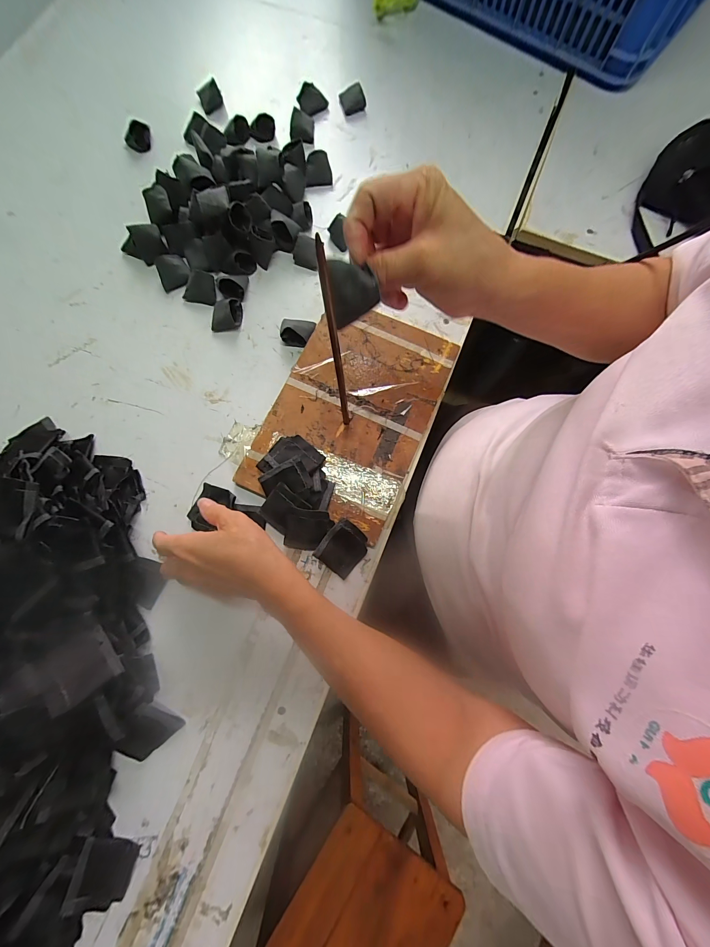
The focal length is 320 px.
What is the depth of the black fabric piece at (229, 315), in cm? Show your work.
Edge pixels: (226, 298), (226, 332)
Physical span ≈ 4.3 cm
Span in the image = 332 - 298 = 34 px
Distance = focal length * physical span / span in the image = 320 * 4.3 / 34 = 40.5 cm
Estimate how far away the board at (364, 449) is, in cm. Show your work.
Edge pixels: (414, 326), (331, 516)
Physical span ≈ 25.3 cm
Span in the image = sqrt((414 - 331)^2 + (516 - 326)^2) = 207 px
Distance = focal length * physical span / span in the image = 320 * 25.3 / 207 = 39.1 cm
